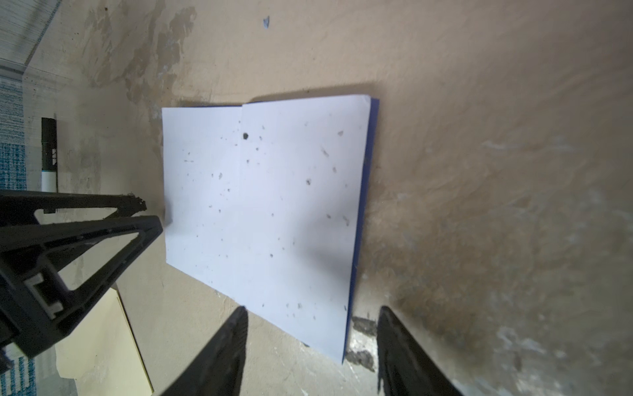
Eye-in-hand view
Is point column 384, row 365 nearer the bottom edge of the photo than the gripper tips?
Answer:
yes
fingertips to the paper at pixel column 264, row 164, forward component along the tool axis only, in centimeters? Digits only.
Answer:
7.2
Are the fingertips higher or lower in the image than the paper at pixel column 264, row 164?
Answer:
lower
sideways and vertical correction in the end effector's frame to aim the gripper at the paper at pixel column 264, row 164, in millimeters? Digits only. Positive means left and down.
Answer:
[32, -42]
